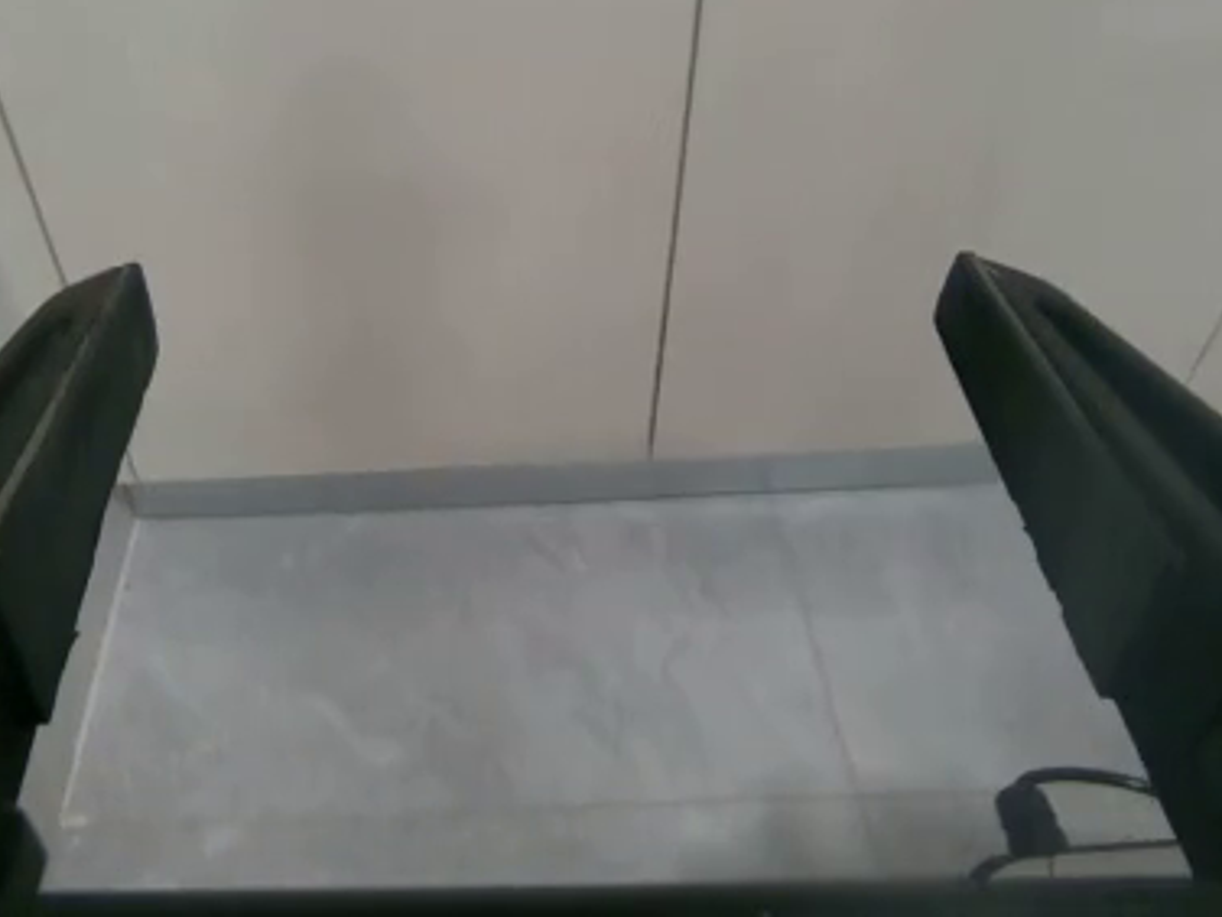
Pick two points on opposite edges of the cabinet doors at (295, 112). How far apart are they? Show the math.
Physical size ≈ 38.4 cm
Endpoints: (21, 112), (680, 112)
Apparent size = 680 − 21 = 659 px
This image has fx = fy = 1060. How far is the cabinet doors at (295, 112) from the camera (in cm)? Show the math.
Depth = focal length × physical size ÷ apparent size = 1060 × 38.4 ÷ 659 = 61.8 cm
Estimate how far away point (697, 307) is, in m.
0.728
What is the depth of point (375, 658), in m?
0.823
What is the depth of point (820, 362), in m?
0.771
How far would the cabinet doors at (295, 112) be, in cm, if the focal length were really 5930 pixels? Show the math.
Depth = focal length × physical size ÷ apparent size = 5930 × 38.4 ÷ 659 = 345.5 cm
